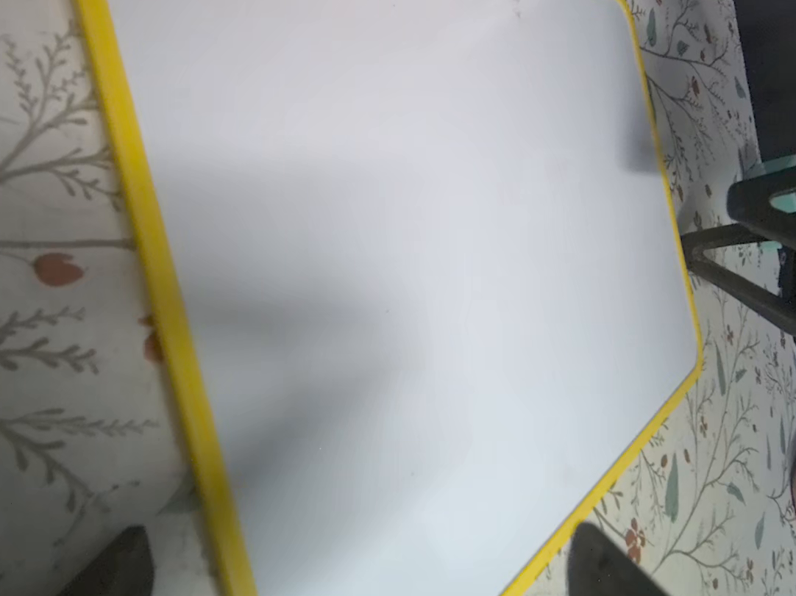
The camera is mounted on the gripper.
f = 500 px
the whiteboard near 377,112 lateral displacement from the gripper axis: Right by 0.3 inches.
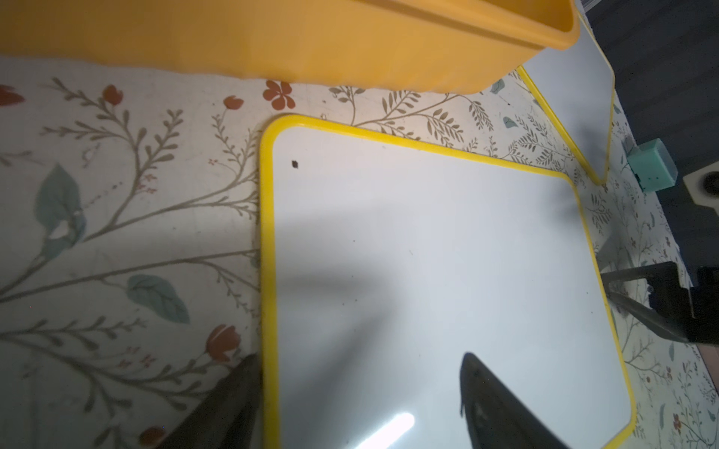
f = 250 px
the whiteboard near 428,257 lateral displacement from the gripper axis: Right by 1.6 inches.
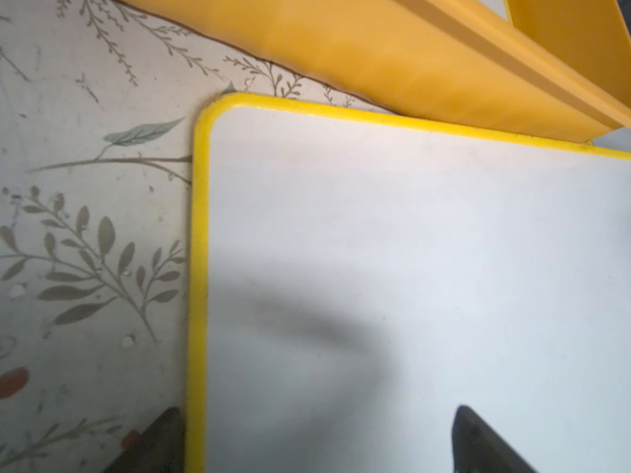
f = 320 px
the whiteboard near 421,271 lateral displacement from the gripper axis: Right by 1.7 inches.
